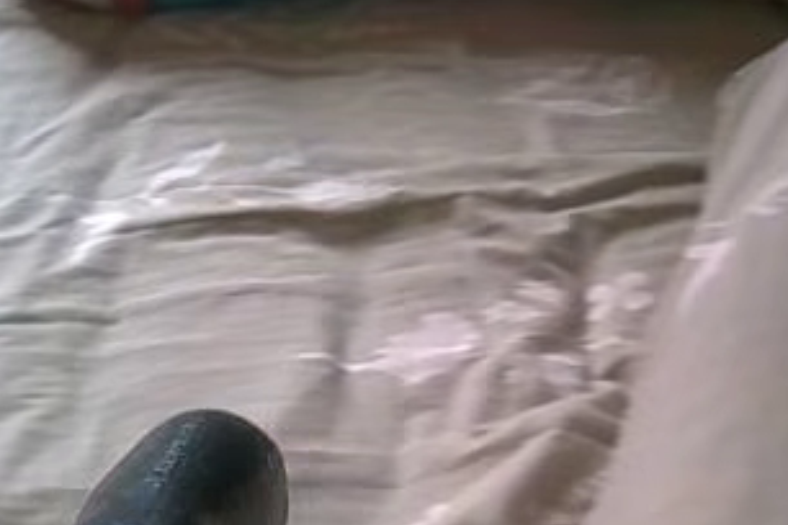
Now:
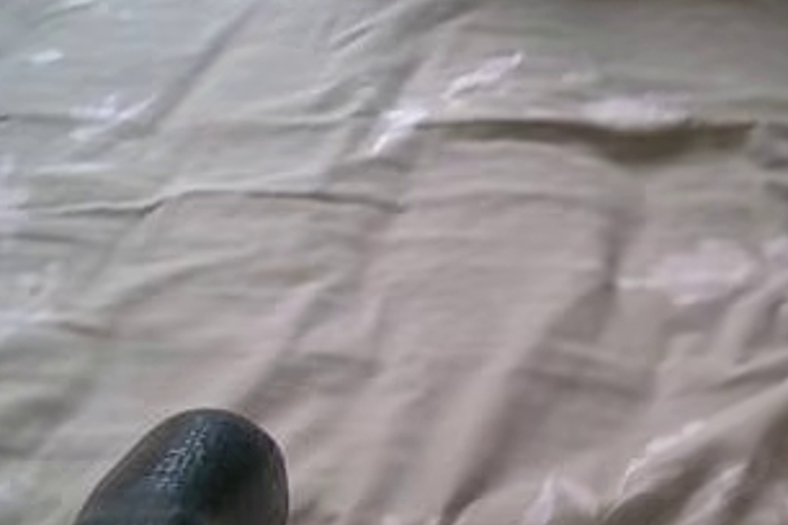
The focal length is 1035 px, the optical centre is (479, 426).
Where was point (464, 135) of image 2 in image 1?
[171, 234]
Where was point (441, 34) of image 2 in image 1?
[134, 130]
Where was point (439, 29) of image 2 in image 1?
[131, 125]
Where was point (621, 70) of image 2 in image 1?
[324, 152]
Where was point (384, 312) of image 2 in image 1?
[103, 435]
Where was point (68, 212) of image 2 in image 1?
out of view
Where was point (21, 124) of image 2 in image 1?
out of view
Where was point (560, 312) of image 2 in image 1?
[290, 409]
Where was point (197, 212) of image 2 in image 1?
out of view
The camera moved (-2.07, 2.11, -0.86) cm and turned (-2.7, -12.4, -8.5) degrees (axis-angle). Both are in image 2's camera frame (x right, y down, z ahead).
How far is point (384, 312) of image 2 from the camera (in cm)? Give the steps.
Match in image 1: (103, 435)
Lens distortion: small
With the camera's turn undone = (103, 435) rotated by (2.7, 12.4, 8.5) degrees = (347, 350)
Shift in y = 350 - 312 = 38 px
Pixels from centre = 350 - 426 = -76 px
Depth = (focal length * move down - pixels from centre * move ahead) / shift = (1035 * 2.11 - (-76) * (-0.86)) / 38 = (2183.85 - 65.36) / 38 = 2118.49 / 38 = 55.7 cm
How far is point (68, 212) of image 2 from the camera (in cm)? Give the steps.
Match in image 1: out of view, so can't triangulate
Estimated depth: about 61.4 cm
